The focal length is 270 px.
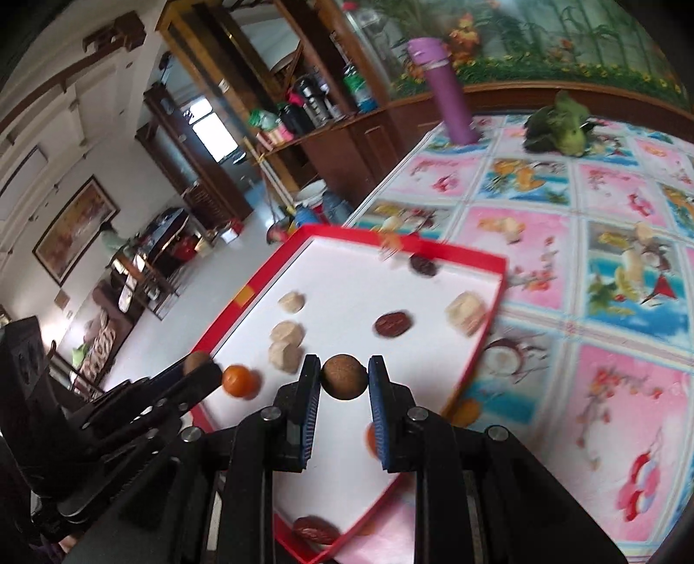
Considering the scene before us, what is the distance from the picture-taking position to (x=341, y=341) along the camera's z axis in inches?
9.11

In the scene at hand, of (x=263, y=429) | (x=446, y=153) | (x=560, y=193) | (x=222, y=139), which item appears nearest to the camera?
(x=263, y=429)

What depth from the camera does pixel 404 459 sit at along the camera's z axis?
0.065 meters

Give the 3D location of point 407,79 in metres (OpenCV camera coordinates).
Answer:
(0.325, -1.098, 1.015)

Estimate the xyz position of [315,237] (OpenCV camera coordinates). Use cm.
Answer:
(-3.8, -7.5, 35.3)

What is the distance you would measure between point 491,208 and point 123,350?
4.279 m

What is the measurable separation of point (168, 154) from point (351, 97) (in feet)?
12.632

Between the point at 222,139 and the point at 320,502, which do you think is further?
the point at 222,139

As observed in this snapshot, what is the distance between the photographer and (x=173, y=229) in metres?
2.939

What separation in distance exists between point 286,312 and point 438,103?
0.446m

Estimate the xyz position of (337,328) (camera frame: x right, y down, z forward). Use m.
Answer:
(-0.006, 0.032, 0.243)

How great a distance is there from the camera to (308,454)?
0.072 m

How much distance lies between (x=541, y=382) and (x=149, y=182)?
5269mm

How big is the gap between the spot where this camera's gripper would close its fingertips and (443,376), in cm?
8.5

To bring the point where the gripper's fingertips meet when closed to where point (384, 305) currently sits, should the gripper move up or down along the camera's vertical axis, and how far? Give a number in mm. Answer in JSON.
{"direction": "up", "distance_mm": 26}

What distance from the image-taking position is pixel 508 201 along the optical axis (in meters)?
0.260

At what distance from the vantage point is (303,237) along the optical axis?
0.351 m

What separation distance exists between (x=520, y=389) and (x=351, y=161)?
1540mm

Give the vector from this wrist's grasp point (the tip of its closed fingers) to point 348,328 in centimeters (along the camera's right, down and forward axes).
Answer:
(0.3, -0.5, 10.9)

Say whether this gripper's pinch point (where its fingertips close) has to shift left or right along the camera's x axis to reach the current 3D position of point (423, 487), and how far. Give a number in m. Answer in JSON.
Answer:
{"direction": "right", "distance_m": 0.018}

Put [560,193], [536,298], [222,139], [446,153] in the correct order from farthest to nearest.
1. [222,139]
2. [446,153]
3. [560,193]
4. [536,298]

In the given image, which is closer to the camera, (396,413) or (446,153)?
(396,413)

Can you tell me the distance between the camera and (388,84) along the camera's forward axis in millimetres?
1093

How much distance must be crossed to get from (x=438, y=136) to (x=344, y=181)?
1.229m

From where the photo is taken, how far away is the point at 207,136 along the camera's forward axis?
3.974m

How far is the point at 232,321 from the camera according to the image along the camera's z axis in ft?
1.007

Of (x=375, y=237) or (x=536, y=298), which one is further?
(x=375, y=237)
